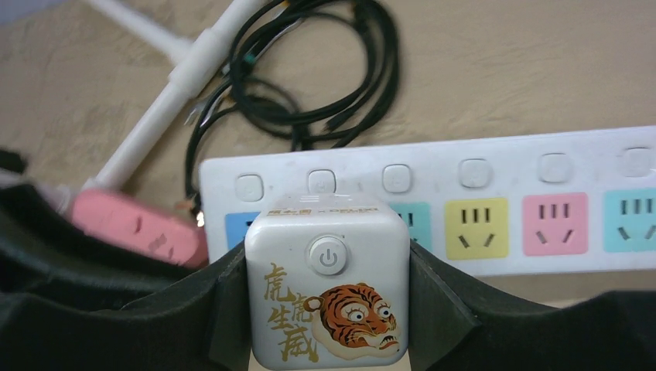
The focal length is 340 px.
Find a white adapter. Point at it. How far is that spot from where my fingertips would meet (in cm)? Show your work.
Where the fingertips would meet: at (330, 249), depth ≈ 14.8 cm
White adapter: at (329, 239), depth ≈ 11.0 cm
Ahead = object depth - fingertip depth = 11.0 - 14.8 = -3.8 cm
Right of the fingertips ≈ 0.0 cm
Down from the fingertips ≈ -1.0 cm
Straight-line distance = √(ahead² + right² + down²) = √((-3.8)² + 0.0² + (-1.0)²) = 3.9 cm
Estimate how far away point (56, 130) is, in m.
0.422
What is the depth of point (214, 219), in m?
0.188
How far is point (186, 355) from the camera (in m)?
0.075
